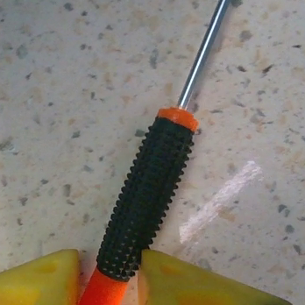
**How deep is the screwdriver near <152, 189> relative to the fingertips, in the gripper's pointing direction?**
0.6 centimetres

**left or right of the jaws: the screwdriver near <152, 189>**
right

